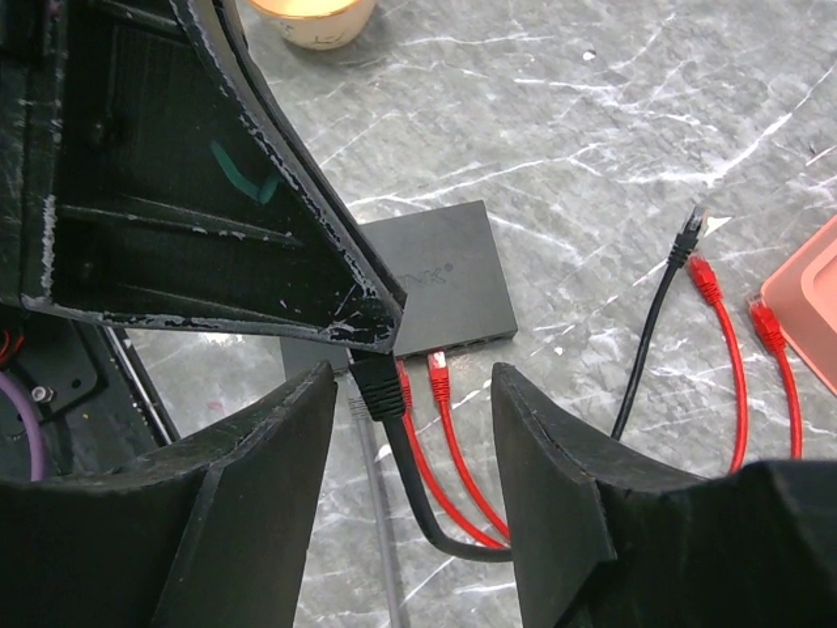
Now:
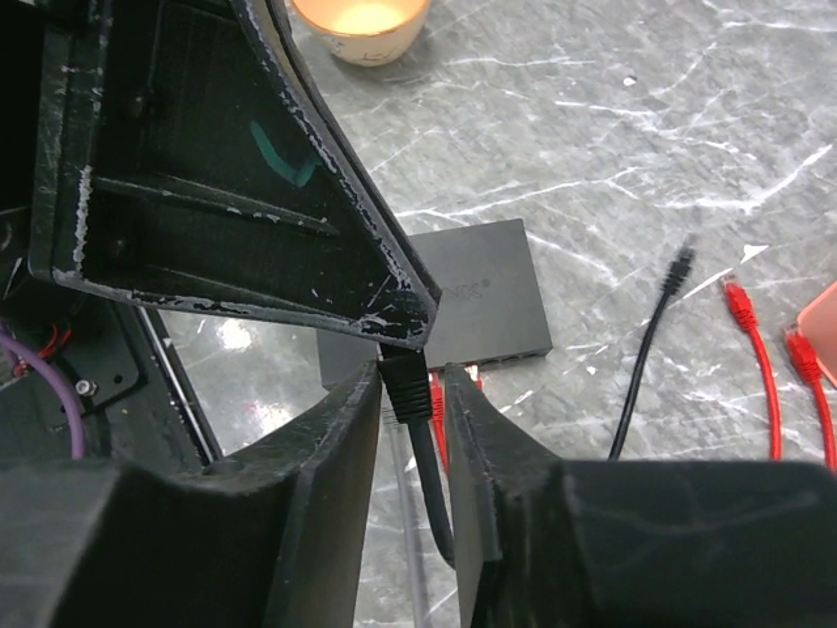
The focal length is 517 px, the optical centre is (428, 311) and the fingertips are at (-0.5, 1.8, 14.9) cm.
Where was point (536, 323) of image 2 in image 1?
[501, 306]
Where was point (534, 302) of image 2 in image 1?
[498, 285]
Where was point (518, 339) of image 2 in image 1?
[483, 323]
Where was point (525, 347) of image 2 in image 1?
[490, 330]
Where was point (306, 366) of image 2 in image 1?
[270, 361]
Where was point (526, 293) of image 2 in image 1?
[490, 276]
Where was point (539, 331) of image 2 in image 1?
[504, 314]
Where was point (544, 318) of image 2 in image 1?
[509, 300]
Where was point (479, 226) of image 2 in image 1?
[440, 210]
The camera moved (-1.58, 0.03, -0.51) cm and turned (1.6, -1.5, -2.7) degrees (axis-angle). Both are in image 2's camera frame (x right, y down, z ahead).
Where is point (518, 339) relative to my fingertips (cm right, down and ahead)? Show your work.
In image 1: (483, 323)
Lens distortion: small
With the camera's turn undone = (483, 323) rotated by (-1.6, 1.5, 2.7) degrees = (496, 340)
Shift in x = 496 − 518 = -22 px
Pixels from centre = 496 − 428 = 68 px
Depth = (focal length × move right − pixels from centre × move ahead) ÷ shift = (517 × (-1.58) − 68 × (-0.51)) ÷ (-22) = (-816.86 − (-34.68)) ÷ (-22) = -782.18 ÷ (-22) = 35.6 cm
Right of the camera = (x − centre x) × depth ÷ focal length = (518 − 428) × 35.6 ÷ 517 = 6.2 cm
Down from the camera = (y − centre y) × depth ÷ focal length = (339 − 311) × 35.6 ÷ 517 = 1.9 cm
Offset = (right, down, depth) − fingertips = (6.2, 1.9, 35.6) − (-0.5, 1.8, 14.9) = (6.7, 0.1, 20.7) cm
Would closing now pinch that exact spot? no
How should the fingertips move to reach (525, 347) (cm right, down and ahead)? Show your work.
In image 1: (490, 330)
Lens distortion: small
With the camera's turn undone = (490, 330) rotated by (-1.6, 1.5, 2.7) degrees = (503, 348)
Shift in x = 503 − 525 = -22 px
Pixels from centre = 503 − 428 = 75 px
Depth = (focal length × move right − pixels from centre × move ahead) ÷ shift = (517 × (-1.58) − 75 × (-0.51)) ÷ (-22) = (-816.86 − (-38.25)) ÷ (-22) = -778.61 ÷ (-22) = 35.4 cm
Right of the camera = (x − centre x) × depth ÷ focal length = (525 − 428) × 35.4 ÷ 517 = 6.6 cm
Down from the camera = (y − centre y) × depth ÷ focal length = (347 − 311) × 35.4 ÷ 517 = 2.5 cm
Offset = (right, down, depth) − fingertips = (6.6, 2.5, 35.4) − (-0.5, 1.8, 14.9) = (7.1, 0.7, 20.5) cm
Would closing now pinch that exact spot? no
